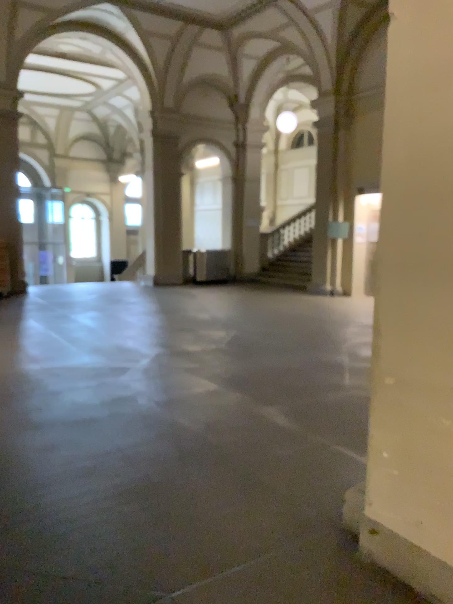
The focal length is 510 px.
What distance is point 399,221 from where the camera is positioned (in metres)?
2.18

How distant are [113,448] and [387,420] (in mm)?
2099

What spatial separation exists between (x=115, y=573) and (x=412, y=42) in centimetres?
263

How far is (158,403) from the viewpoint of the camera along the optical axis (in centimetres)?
456

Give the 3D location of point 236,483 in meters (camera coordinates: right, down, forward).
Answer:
(0.05, 1.13, 3.16)

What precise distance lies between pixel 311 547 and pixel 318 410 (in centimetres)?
196

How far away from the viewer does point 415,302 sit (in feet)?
6.97

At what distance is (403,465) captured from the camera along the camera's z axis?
7.31 ft

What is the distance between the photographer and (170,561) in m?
2.41

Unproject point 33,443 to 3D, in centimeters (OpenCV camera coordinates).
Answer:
(-141, 104, 370)

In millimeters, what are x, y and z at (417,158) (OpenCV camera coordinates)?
(770, -575, 2068)

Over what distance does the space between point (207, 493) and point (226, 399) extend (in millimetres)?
1689

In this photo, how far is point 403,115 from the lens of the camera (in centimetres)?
212

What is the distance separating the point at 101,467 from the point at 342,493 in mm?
1538

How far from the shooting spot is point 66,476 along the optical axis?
3.21 meters

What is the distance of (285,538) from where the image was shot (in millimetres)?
2602

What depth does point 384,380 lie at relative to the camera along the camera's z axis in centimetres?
229

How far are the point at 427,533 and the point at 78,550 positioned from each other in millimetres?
1622
